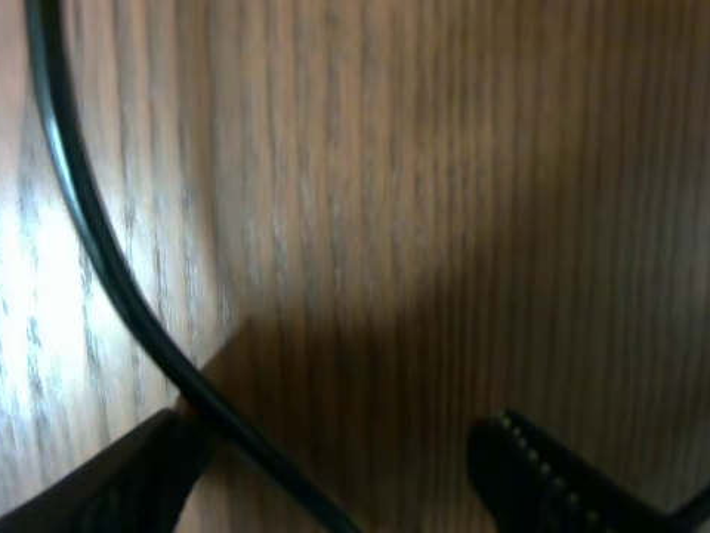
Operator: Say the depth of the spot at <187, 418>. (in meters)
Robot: Depth: 0.095 m.
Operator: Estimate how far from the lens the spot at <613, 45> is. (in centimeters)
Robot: The depth is 9.6 cm.
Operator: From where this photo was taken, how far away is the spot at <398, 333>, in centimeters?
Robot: It's roughly 10.0 cm from the lens.
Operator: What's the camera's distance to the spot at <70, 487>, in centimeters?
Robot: It's roughly 6.2 cm from the lens.
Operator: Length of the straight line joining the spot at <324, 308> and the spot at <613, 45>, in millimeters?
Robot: They're about 78 mm apart.
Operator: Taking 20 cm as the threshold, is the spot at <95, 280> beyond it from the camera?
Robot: No.
